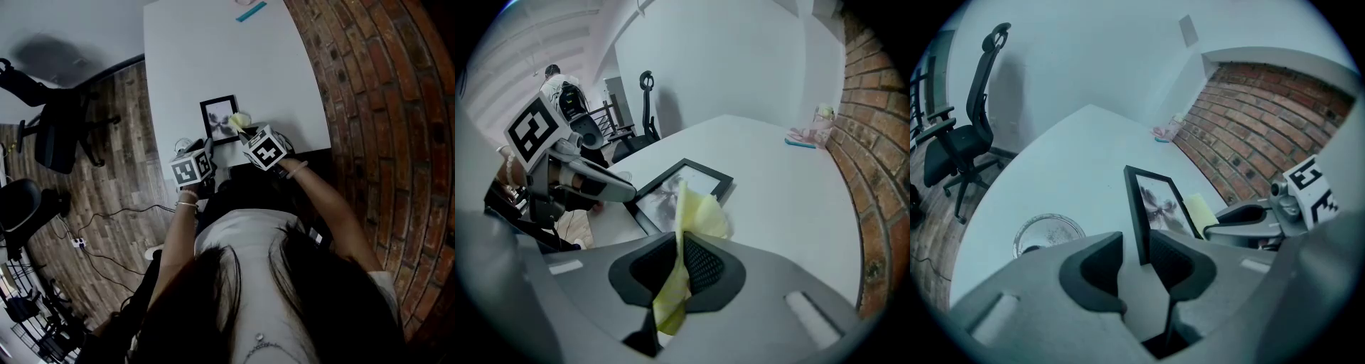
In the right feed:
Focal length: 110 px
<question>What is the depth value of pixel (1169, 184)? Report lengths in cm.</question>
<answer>about 22.2 cm</answer>
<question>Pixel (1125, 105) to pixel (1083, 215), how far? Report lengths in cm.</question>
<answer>about 76.2 cm</answer>
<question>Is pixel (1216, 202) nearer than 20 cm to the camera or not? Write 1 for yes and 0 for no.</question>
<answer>0</answer>
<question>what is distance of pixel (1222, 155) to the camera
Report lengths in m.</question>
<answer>about 0.412 m</answer>
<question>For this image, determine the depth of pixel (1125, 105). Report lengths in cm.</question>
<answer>about 63.2 cm</answer>
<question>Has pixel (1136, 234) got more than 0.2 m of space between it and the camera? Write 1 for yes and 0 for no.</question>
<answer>0</answer>
